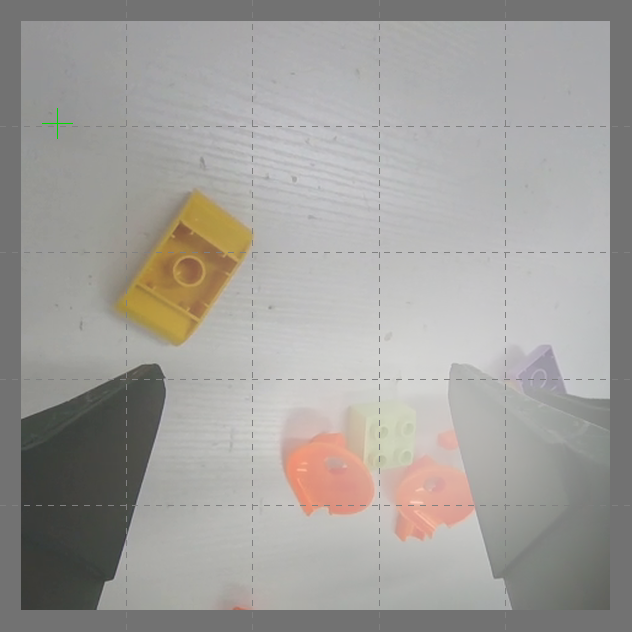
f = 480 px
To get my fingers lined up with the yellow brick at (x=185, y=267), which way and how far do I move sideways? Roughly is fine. left 51 millimetres
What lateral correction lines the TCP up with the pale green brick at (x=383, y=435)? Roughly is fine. right 39 millimetres
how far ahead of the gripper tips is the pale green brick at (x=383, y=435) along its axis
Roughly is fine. 32 millimetres
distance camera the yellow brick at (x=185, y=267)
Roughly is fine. 202 millimetres
